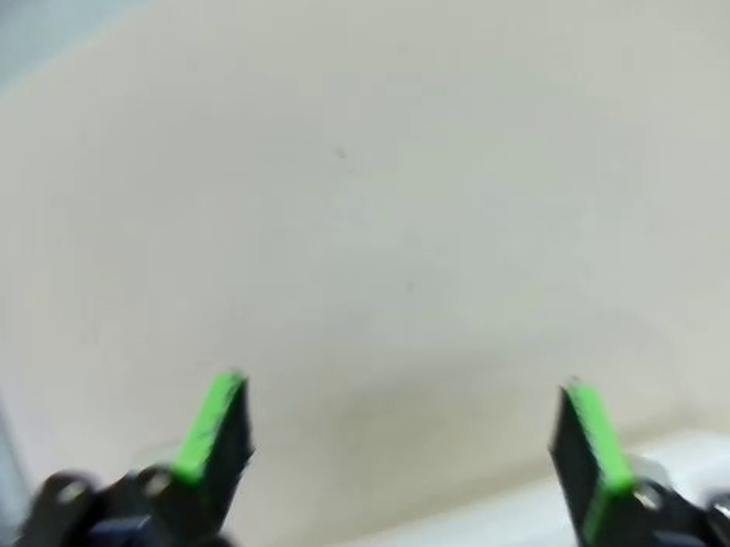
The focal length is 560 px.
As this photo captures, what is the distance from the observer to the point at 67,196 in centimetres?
37.3

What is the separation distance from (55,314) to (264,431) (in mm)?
180

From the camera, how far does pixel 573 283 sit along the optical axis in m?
0.320

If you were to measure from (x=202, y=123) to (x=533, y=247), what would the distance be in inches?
8.94

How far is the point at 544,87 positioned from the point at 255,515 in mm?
331

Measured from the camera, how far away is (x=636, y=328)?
314 millimetres

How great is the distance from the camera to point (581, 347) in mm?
319

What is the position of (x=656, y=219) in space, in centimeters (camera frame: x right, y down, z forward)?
(17.8, -3.2, 31.2)

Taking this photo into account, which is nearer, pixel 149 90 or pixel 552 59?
pixel 552 59

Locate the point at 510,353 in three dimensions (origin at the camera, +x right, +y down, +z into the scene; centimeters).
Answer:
(8.6, 4.8, 32.5)

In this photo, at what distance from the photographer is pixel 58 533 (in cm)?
7.9

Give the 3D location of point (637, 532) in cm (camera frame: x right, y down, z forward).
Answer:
(4.9, 4.7, 8.7)

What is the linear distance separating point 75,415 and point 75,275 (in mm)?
103

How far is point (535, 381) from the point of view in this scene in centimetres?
32.3

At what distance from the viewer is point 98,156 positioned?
1.211 ft

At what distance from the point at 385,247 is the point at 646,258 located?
16.0cm

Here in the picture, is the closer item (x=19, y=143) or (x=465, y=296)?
(x=465, y=296)

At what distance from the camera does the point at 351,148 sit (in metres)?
0.340

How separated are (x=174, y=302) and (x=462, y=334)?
18.6 centimetres

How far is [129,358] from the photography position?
0.362 metres

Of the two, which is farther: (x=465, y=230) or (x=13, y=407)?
(x=13, y=407)
